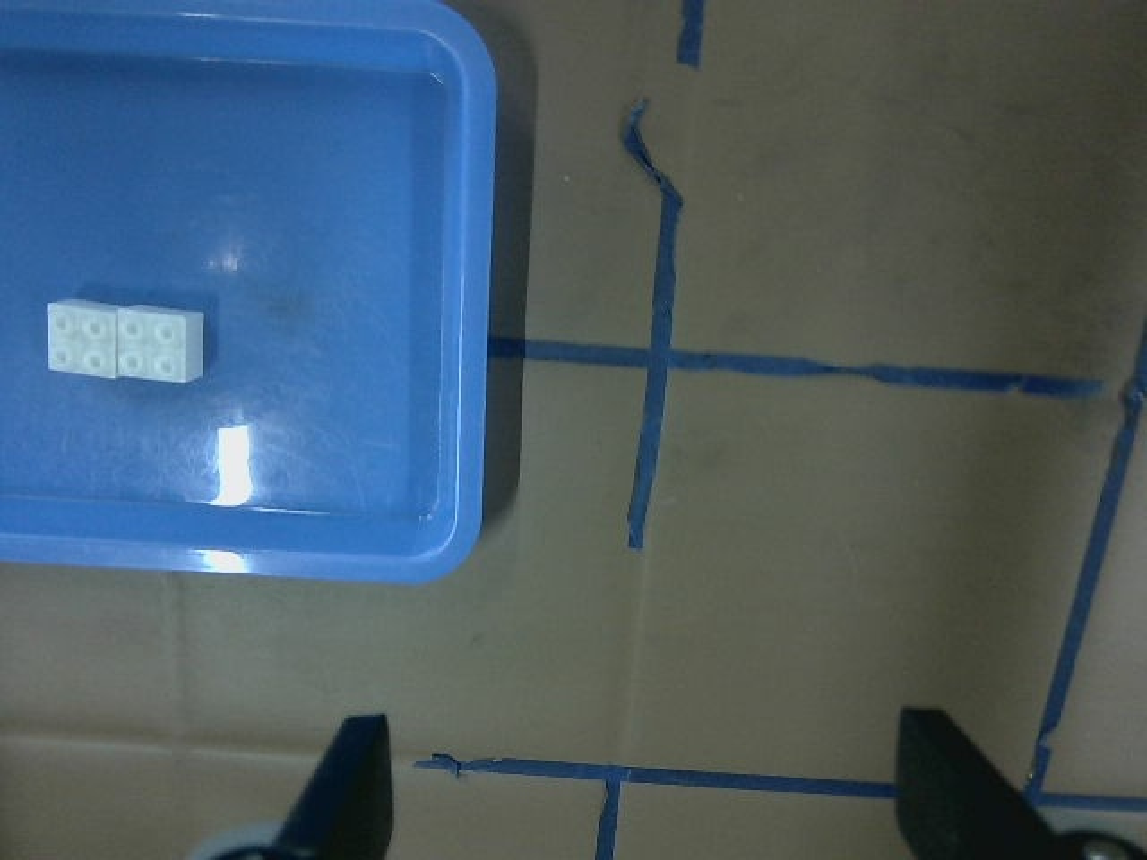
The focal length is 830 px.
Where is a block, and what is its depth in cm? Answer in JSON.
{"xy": [81, 326], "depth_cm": 38.8}
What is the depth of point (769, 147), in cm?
38.3
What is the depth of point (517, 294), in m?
0.402
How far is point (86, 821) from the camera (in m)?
0.485
